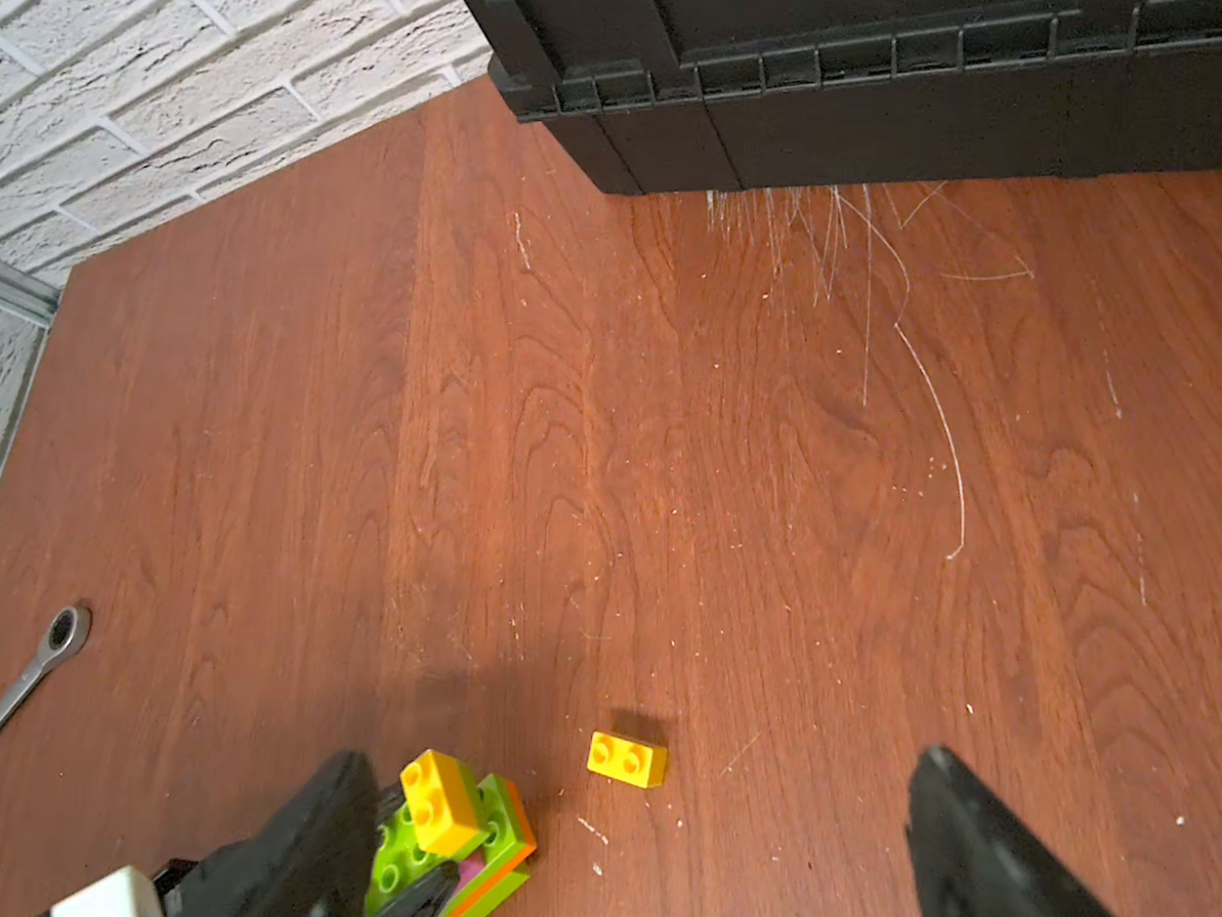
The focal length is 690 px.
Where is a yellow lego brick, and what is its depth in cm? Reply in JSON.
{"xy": [632, 762], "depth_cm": 32.0}
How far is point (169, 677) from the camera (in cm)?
48.7
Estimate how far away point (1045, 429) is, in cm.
31.2
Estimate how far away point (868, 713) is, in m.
0.301
